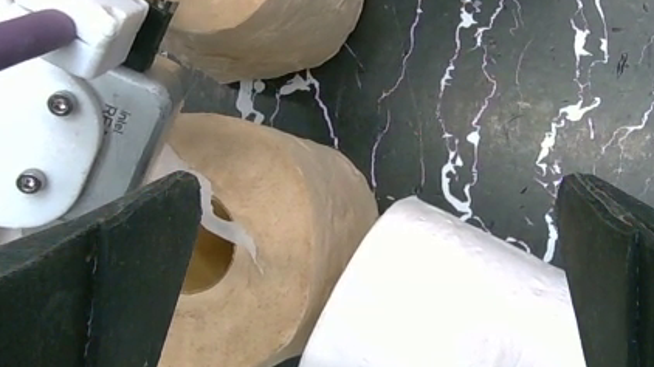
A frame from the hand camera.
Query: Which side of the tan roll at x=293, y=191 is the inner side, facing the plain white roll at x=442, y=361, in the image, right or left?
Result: right
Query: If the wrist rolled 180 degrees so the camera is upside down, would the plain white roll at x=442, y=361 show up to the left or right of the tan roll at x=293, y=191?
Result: left
